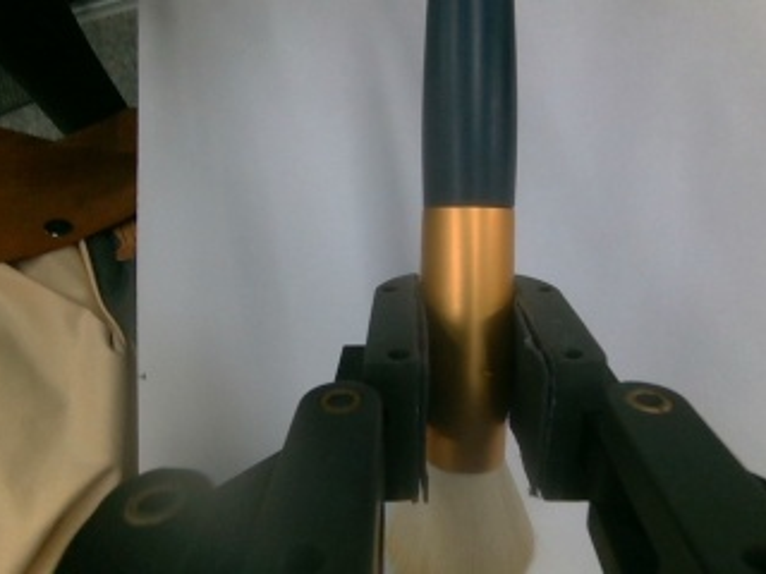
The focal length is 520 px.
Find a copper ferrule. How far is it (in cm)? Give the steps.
Position in the image: (467, 273)
Edges: (467, 206), (467, 472)
Size in pixels = 472 - 206 = 266 px
Actual size: about 4.2 cm
Depth = focal length * actual size / size in pixels = 520 * 4.2 / 266 = 8.2 cm
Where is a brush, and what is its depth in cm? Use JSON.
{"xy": [467, 151], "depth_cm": 7.4}
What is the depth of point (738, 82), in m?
0.197
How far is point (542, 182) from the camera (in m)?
0.193
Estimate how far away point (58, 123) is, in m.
0.427
